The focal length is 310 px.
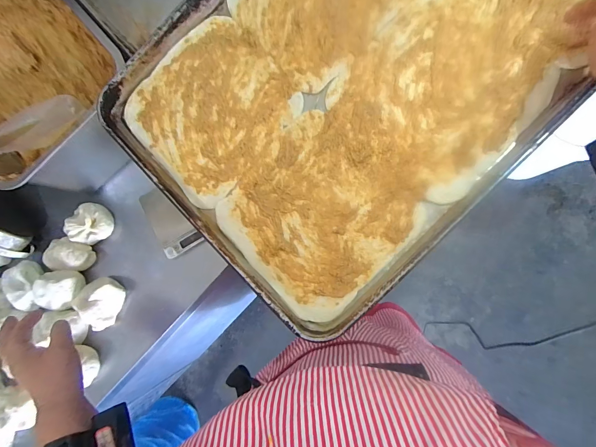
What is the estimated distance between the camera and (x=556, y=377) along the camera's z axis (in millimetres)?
1060

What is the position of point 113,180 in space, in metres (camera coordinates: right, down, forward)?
(-0.338, -0.077, 0.577)

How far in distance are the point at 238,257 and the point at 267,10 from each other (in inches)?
11.96

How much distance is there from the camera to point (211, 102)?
0.39 metres

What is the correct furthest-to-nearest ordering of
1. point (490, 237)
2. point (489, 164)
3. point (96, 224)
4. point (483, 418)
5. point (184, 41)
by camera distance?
point (490, 237) > point (96, 224) > point (184, 41) > point (489, 164) > point (483, 418)

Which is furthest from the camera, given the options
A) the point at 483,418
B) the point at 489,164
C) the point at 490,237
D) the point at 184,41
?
the point at 490,237

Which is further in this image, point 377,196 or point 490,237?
point 490,237

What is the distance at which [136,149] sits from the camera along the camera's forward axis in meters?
0.39

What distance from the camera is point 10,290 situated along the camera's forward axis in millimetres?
531

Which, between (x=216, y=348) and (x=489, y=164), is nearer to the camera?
(x=489, y=164)

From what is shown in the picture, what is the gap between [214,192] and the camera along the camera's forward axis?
0.38 m

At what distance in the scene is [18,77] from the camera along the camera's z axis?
0.53m

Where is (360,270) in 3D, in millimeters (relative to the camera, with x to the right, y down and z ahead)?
(69, 52, 344)

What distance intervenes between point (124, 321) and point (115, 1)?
502 mm

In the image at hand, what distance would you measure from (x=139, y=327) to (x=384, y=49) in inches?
22.66

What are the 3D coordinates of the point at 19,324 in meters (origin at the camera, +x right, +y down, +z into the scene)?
(-0.355, 0.129, 0.395)

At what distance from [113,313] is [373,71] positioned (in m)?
0.54

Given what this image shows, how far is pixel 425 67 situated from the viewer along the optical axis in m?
0.36

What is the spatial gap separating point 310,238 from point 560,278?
1.24 metres

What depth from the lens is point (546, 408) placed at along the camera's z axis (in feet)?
3.50

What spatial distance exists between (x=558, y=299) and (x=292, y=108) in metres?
1.29

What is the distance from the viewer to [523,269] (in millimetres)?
1139

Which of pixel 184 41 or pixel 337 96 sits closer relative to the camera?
pixel 337 96
